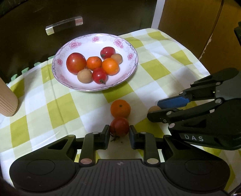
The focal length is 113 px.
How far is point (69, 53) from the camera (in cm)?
24.1
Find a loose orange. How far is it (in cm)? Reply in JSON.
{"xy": [120, 108], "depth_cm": 17.7}
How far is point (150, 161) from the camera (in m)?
0.061
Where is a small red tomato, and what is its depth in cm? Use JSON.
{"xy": [119, 126], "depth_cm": 14.9}
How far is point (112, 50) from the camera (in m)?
0.233
